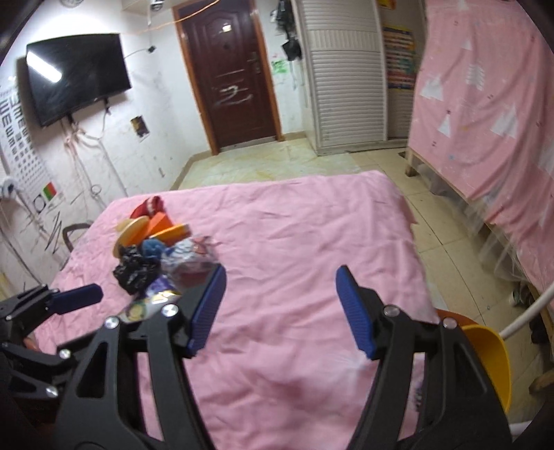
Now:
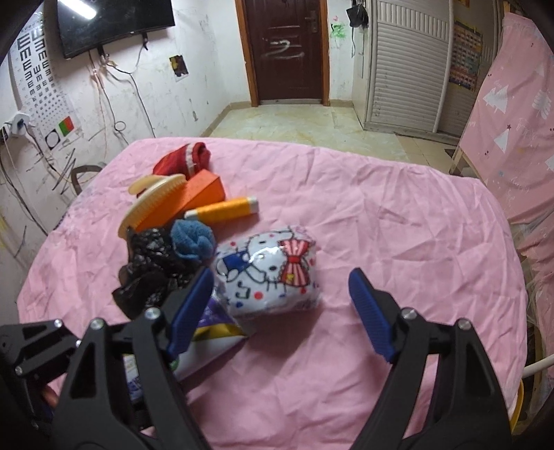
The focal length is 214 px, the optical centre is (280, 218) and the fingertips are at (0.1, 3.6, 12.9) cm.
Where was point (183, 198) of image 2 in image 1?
[148, 229]
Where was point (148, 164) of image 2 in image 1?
[126, 216]
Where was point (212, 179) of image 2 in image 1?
[163, 216]
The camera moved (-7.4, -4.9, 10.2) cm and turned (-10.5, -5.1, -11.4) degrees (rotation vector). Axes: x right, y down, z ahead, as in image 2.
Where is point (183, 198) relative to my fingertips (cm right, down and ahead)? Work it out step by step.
In image 1: (148, 229)
Lens distortion: noticeable, but triangulation still works here
Corrected for the turn = (148, 229) rotated by (10.5, 5.1, 11.4) degrees = (175, 166)
Parallax in y = 166 - 198 = -32 px
Pixels from centre = 166 - 218 = -52 px
Depth = (focal length * move down - pixels from centre * move ahead) / parallax = (214 * (-4.9) - (-52) * 10.2) / (-32) = (-1048.6 - (-530.4)) / (-32) = -518.2 / (-32) = 16.2 cm
Right of the camera ~ -8.0 cm
Down from the camera ~ -1.6 cm
From the fingertips = (right, down, depth) - fingertips = (-8.0, -1.6, 16.2) - (0.1, 3.6, 12.9) = (-8.1, -5.2, 3.3) cm
Between the fingers? no
